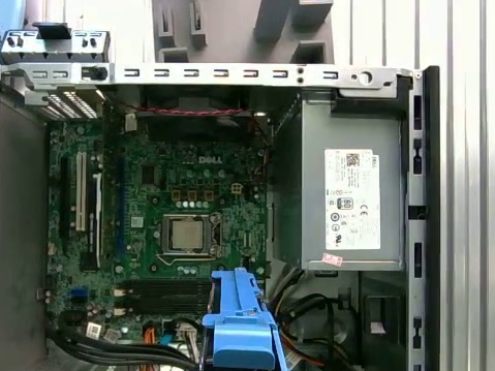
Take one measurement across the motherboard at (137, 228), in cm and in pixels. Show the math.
Actual span ≈ 24.1 cm
Endpoints: (49, 227), (266, 231)
Span in pixels = √((266 - 49)² + (231 - 227)²) = 217 px
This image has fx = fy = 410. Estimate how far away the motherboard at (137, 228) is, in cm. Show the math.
Distance from the camera = focal length · actual span / span in pixels = 410 · 24.1 / 217 = 45.5 cm
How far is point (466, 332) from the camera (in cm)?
47.4
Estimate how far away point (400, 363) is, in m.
0.331
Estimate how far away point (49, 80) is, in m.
0.301
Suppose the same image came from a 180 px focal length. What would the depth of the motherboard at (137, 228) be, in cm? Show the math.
Distance from the camera = focal length · actual span / span in pixels = 180 · 24.1 / 217 = 20.0 cm
